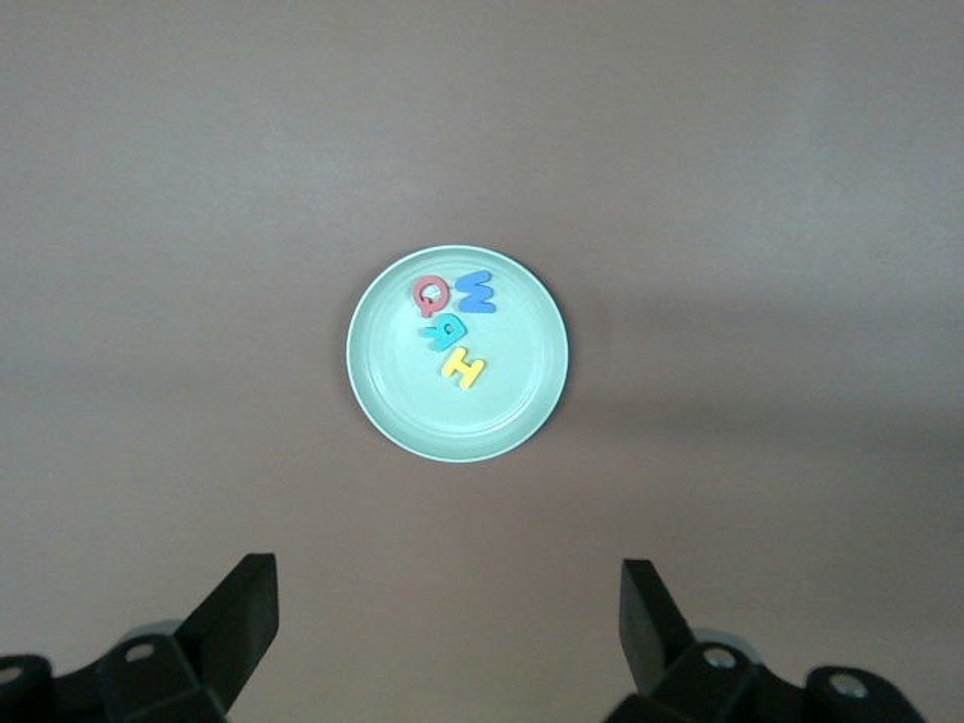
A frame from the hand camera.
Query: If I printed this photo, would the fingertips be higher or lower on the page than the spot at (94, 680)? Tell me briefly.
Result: The fingertips are higher in the photo.
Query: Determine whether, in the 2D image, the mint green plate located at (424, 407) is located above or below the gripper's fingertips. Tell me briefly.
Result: The mint green plate located at (424, 407) appears above the gripper's fingertips in the 2D image.
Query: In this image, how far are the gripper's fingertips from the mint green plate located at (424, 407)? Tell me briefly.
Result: About 0.399 meters from the mint green plate.
